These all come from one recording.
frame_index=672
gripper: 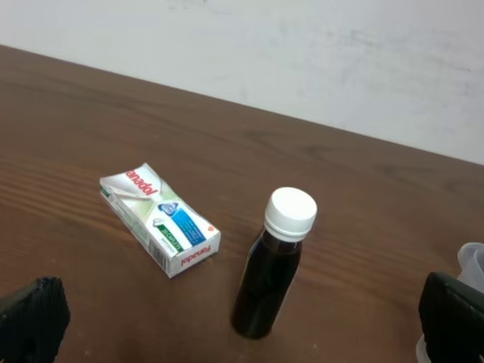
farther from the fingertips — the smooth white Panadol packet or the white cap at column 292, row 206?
smooth white Panadol packet
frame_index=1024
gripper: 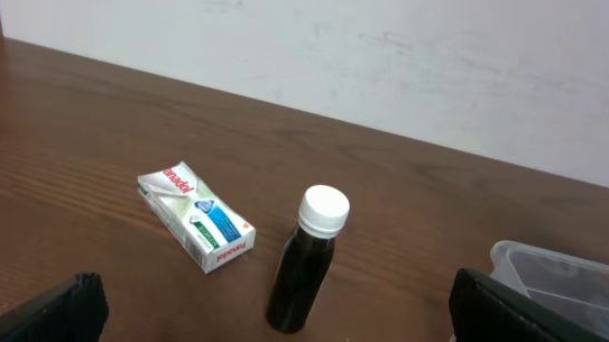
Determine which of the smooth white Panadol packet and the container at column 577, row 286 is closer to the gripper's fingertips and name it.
smooth white Panadol packet
